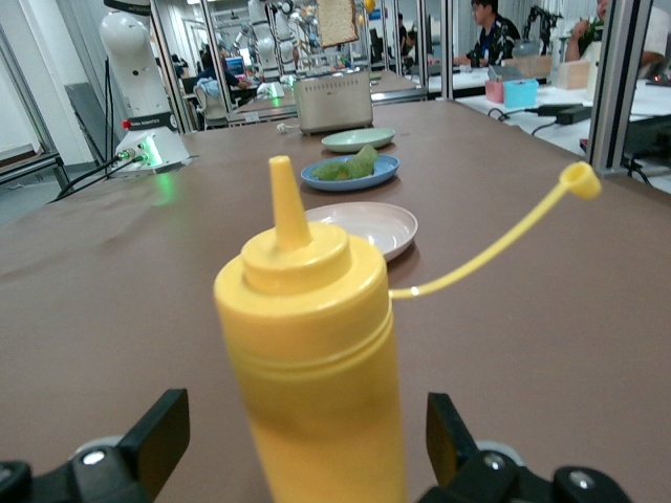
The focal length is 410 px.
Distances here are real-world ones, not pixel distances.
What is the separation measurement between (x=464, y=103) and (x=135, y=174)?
1.235 metres

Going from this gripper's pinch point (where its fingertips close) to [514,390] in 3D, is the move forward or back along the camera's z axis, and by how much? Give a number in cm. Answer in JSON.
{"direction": "forward", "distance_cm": 12.3}

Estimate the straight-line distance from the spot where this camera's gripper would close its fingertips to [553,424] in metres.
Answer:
0.182

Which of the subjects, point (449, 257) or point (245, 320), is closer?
point (245, 320)

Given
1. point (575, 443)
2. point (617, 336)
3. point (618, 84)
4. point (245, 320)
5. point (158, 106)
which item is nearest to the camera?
point (245, 320)

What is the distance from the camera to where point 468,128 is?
43.58 inches

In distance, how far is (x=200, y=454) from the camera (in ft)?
0.893

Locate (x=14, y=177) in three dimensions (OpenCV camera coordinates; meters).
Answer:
(-1.341, -0.313, 1.663)

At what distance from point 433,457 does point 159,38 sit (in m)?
1.954

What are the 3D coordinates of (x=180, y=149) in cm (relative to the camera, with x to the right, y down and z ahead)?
(-46.7, -30.8, 119.9)

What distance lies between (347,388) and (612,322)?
30.2cm

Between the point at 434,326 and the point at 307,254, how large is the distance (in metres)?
0.259

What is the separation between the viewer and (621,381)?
28.1cm

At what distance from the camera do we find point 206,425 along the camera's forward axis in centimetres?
29.4

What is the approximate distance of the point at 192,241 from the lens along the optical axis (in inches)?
24.57

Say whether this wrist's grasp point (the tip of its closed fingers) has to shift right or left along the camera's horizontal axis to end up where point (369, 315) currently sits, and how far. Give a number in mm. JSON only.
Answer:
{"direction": "right", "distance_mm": 21}

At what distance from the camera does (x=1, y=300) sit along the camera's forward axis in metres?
0.525

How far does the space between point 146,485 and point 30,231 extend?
87.9 cm

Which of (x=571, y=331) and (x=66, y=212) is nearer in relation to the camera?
(x=571, y=331)

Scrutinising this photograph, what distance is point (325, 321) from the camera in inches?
4.83

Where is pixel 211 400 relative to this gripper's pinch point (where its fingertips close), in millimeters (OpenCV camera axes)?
(-88, 56, 152)

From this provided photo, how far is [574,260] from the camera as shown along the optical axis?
0.432 m

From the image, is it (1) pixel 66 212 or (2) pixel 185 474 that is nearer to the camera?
(2) pixel 185 474

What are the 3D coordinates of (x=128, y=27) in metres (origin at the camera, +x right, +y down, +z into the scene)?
(-0.522, -0.562, 1.000)

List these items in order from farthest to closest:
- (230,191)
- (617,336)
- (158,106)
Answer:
(158,106) > (230,191) > (617,336)

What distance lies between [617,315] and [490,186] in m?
0.372

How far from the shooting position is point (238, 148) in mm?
1310
